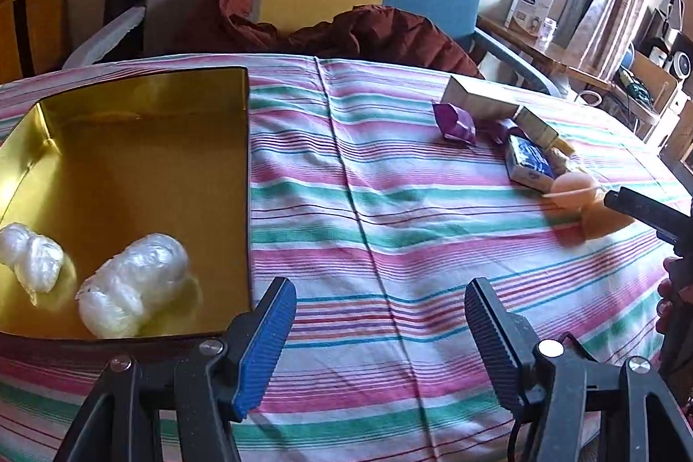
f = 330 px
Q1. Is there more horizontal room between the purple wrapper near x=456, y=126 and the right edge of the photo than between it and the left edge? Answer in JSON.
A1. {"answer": "no"}

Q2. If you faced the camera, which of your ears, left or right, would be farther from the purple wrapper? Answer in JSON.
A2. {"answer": "right"}

